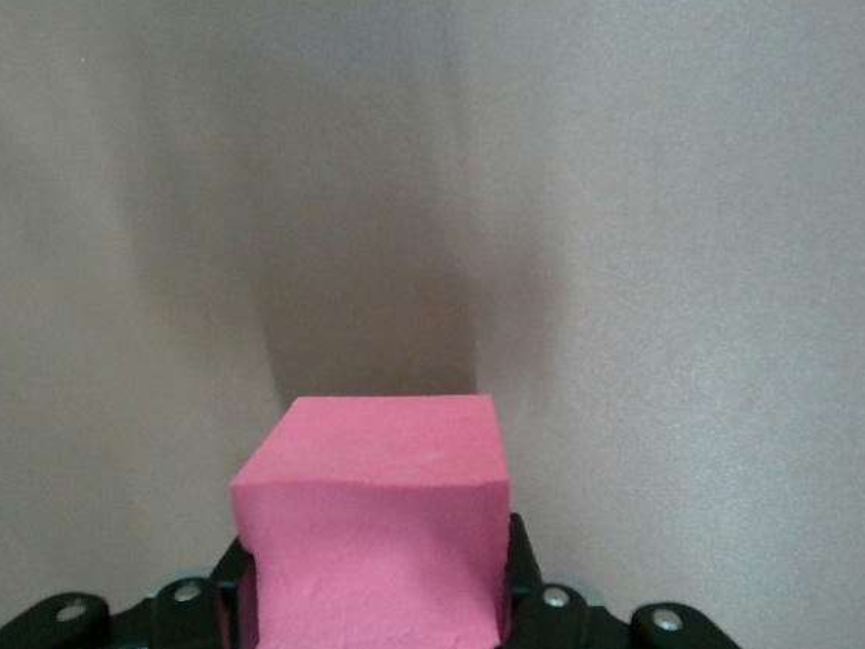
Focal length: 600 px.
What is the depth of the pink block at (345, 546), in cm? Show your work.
True size ≈ 5.7 cm
Endpoints: (246, 546), (506, 546)
Size in pixels = 506 - 246 = 260 px
Depth = focal length * true size / size in pixels = 600 * 5.7 / 260 = 13.2 cm
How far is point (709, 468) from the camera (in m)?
0.188
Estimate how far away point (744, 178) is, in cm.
16.9
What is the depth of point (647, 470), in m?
0.193
